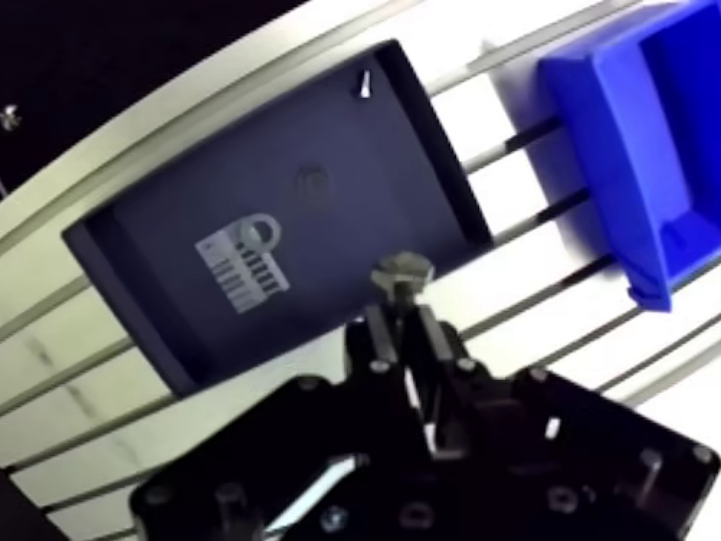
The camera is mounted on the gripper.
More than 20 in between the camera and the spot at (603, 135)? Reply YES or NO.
NO
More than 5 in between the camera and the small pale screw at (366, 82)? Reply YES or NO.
YES
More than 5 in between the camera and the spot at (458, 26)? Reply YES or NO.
YES
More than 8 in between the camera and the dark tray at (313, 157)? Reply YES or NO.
YES
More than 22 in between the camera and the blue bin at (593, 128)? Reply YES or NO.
NO
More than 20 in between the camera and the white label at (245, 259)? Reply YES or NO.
NO
